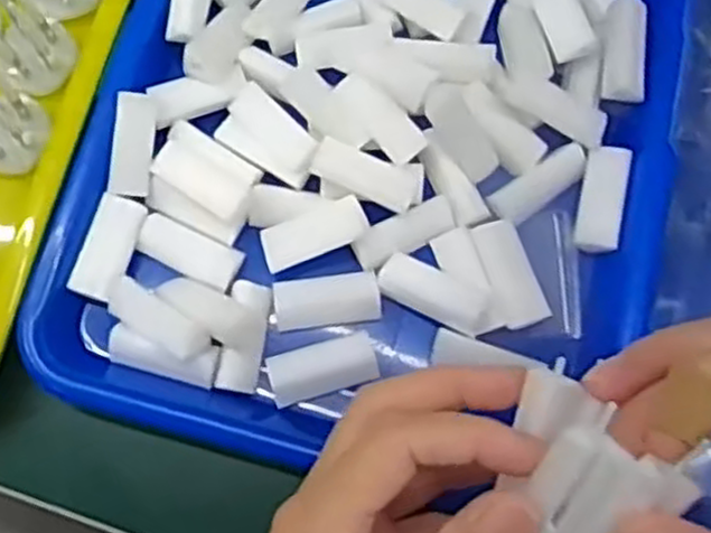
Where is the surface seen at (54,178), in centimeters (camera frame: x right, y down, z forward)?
(-13.2, -3.8, 35.8)

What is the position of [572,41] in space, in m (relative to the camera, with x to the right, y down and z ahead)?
(0.097, -0.101, 0.378)

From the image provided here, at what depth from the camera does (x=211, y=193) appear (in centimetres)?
36.0

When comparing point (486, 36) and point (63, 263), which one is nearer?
point (63, 263)

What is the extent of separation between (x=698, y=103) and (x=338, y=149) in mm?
160

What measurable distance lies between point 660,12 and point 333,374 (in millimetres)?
220

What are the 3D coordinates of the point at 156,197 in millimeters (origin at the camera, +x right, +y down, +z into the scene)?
(-90, -31, 372)

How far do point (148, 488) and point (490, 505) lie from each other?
0.562ft

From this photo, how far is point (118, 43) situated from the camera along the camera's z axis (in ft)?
1.21

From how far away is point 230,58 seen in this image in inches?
14.78

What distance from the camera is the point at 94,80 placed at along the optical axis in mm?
366

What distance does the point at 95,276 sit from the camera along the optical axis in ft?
1.18

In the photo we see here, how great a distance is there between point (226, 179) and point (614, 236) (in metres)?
0.17

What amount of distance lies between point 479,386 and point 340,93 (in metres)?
0.15

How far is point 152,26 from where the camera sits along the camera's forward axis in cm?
37.6

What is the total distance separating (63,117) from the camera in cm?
36.1

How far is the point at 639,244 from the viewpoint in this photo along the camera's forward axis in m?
0.37

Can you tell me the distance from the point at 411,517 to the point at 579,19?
0.22m

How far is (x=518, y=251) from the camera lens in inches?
14.64
